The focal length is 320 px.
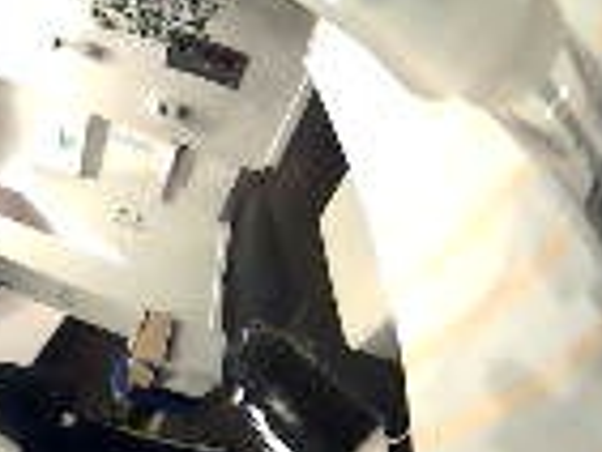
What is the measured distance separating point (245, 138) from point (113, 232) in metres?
2.291

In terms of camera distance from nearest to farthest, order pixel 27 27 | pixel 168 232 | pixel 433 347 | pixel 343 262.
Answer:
pixel 433 347 < pixel 343 262 < pixel 27 27 < pixel 168 232

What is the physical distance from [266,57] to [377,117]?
9.134 ft

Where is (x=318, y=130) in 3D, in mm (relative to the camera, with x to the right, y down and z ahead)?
(168, -779, 2710)

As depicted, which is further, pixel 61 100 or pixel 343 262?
pixel 61 100

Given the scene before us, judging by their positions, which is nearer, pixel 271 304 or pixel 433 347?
pixel 433 347

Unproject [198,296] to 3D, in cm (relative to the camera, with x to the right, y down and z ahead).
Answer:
(-103.2, 75.5, 326.9)

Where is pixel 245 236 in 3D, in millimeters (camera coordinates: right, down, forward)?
(-546, 110, 3292)

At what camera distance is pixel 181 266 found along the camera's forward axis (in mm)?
3502

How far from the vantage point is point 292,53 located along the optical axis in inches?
113.11

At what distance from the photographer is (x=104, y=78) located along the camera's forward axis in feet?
8.737

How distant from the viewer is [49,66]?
243.4 centimetres

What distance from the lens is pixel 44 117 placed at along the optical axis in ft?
9.493

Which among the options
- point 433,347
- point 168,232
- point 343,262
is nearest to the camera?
point 433,347

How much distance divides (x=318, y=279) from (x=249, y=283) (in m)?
0.968

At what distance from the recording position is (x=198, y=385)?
2.469 m

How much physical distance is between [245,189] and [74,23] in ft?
8.700

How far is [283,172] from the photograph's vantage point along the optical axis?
310.6 centimetres

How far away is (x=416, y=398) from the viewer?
10.05 inches

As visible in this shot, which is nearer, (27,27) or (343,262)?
(343,262)

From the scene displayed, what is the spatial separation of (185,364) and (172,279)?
1153mm

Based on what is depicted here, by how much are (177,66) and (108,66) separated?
0.732m

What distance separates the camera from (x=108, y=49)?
8.236ft
